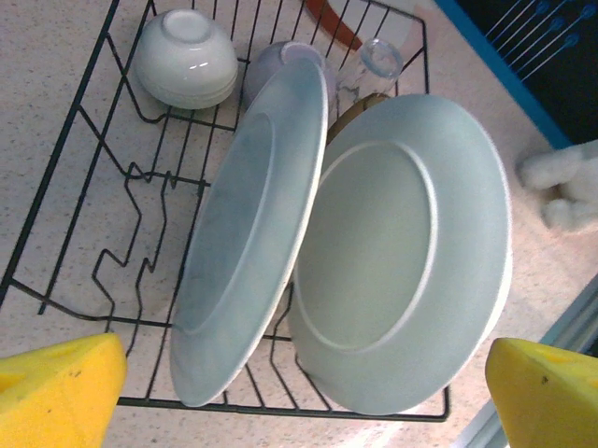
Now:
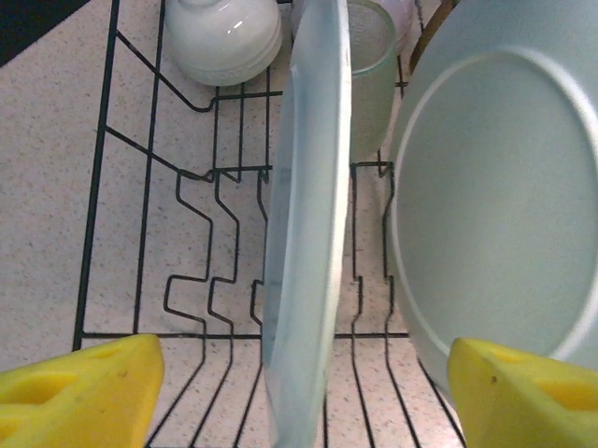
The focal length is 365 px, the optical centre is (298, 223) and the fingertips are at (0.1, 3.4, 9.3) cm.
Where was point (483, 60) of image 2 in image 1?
[379, 145]
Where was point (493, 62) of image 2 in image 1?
[384, 148]
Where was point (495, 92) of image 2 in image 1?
[383, 167]
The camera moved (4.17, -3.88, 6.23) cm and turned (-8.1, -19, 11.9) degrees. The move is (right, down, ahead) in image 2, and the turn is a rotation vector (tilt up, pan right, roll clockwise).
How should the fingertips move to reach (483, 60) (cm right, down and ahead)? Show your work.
In image 1: (379, 145)
Lens distortion: small, but there's too little parallax to triangulate reliably
Depth by eye ~ 17.7 cm
Right of the camera ~ 9.1 cm
Down from the camera ~ -8.0 cm
Offset = (right, down, depth) - fingertips = (9.1, -8.0, 17.7) - (0.1, 3.4, 9.3) = (9.0, -11.4, 8.4) cm
Would closing now pinch that exact spot? no
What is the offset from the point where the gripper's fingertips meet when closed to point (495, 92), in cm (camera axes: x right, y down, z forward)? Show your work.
In image 1: (383, 167)
Lens distortion: small
Without the rotation = (383, 167) rotated by (8.1, 19, -11.9) degrees = (510, 66)
Shift in y = 66 - 92 = -26 px
Pixels from centre = 66 - 223 = -157 px
Depth = (focal length * move down - pixels from centre * move ahead) / shift = (365 * (-3.88) - (-157) * 6.23) / (-26) = (-1416.2 - (-978.11)) / (-26) = -438.09 / (-26) = 16.8 cm
Right of the camera ~ 9.2 cm
Down from the camera ~ -6.1 cm
Offset = (right, down, depth) - fingertips = (9.2, -6.1, 16.8) - (0.1, 3.4, 9.3) = (9.1, -9.5, 7.5) cm
Would closing now pinch that exact spot? no
